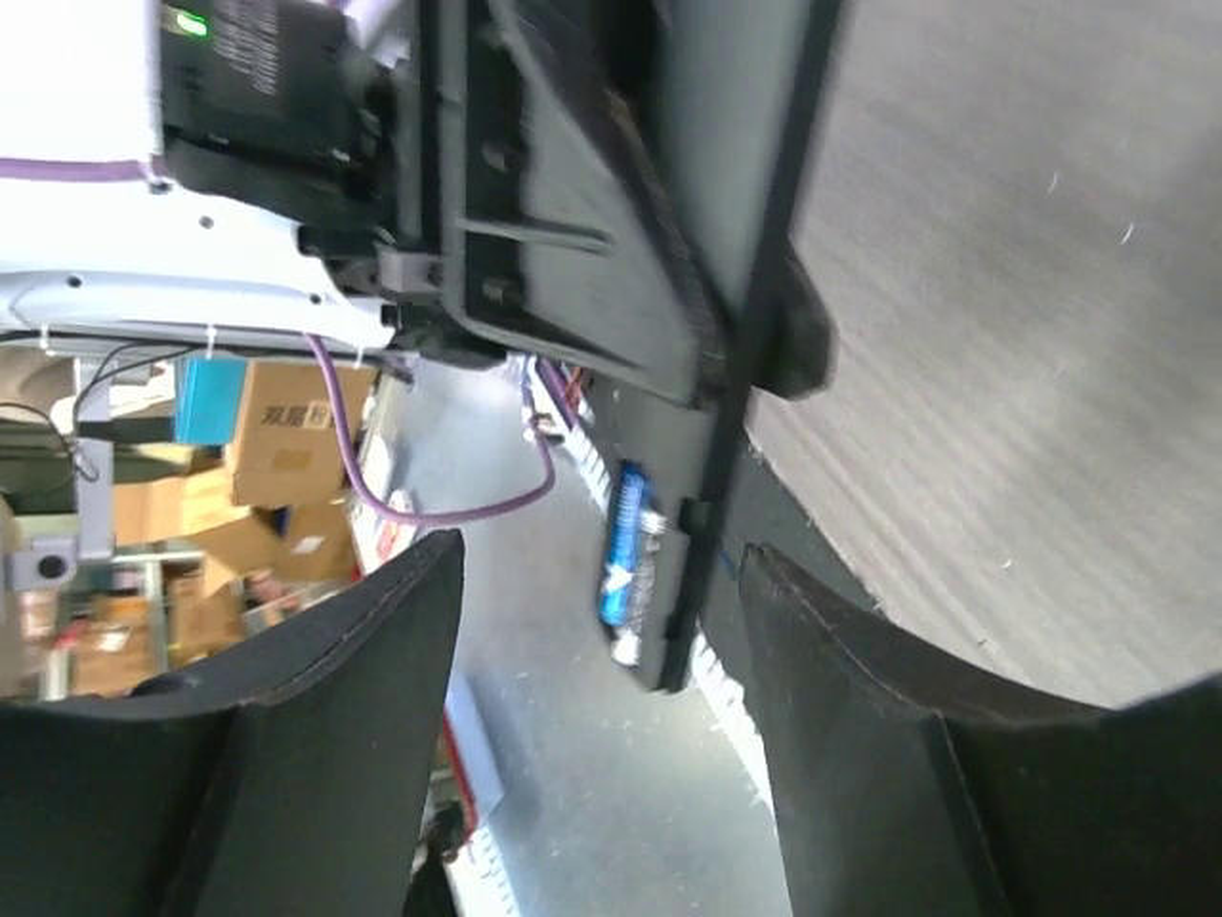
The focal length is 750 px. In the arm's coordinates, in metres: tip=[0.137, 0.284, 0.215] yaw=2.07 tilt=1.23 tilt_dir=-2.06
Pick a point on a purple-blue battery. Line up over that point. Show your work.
Purple-blue battery: pixel (627, 545)
Where the gripper would land: (651, 546)
Offset right in the image ≈ -0.010 m
Offset up in the image ≈ 0.000 m
Image right, in the arm's axes = (cos(yaw), sin(yaw)) = (cos(2.07), sin(2.07)) = (-0.479, 0.878)
Image up, in the arm's axes = (-sin(yaw), cos(yaw)) = (-0.878, -0.479)
Move = offset right · image right + offset up · image up = -0.010 · (-0.479, 0.878) + 0.000 · (-0.878, -0.479) = (0.005, -0.009) m
Goal = tip + move = (0.137, 0.284) + (0.005, -0.009) = (0.142, 0.275) m
Distance to move = √(0.005² + (-0.009)²) = 0.010 m
Lined up before the move (within 0.02 m)? 0.010 < 0.02, so yes
